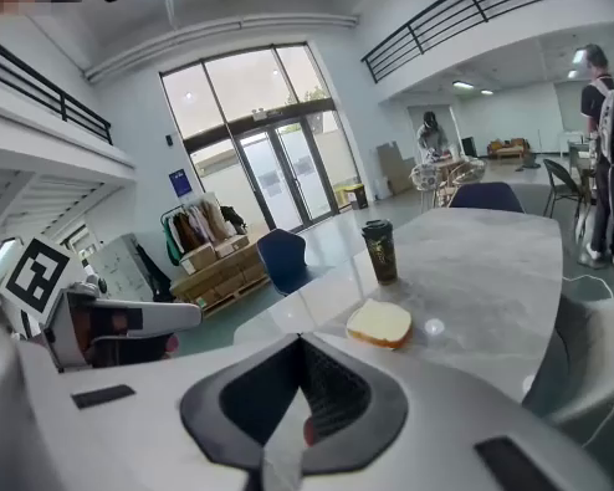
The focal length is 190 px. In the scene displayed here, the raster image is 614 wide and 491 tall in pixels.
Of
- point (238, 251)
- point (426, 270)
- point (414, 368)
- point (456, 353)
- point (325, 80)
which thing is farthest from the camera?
point (325, 80)

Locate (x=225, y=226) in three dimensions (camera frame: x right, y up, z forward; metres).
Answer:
(-1.388, 0.319, 3.028)

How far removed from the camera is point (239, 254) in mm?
2352

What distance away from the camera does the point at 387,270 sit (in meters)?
0.52

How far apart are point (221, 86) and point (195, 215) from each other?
2.79m

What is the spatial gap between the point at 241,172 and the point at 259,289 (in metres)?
2.42

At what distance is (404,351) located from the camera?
334 millimetres

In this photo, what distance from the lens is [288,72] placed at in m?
3.32

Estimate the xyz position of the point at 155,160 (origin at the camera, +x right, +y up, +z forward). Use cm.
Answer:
(-273.0, 154.5, 265.3)

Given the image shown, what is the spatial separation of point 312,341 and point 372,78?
5790 mm

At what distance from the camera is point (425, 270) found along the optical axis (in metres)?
0.53

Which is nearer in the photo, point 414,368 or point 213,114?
point 414,368

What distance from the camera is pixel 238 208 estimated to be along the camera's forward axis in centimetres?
362.3

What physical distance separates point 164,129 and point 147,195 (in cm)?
128.4

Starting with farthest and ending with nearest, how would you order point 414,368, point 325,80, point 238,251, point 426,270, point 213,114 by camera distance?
point 325,80 → point 213,114 → point 238,251 → point 426,270 → point 414,368

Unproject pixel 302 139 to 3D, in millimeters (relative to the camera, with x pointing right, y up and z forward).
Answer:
(-81, 2344, 3836)

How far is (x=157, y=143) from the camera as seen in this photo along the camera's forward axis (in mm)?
2605

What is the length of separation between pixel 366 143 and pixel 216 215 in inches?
142.04

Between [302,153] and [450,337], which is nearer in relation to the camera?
[450,337]

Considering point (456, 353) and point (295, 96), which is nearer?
point (456, 353)

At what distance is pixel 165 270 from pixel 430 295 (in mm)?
3902

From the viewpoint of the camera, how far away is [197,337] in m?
1.93

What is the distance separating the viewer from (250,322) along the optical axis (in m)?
0.62
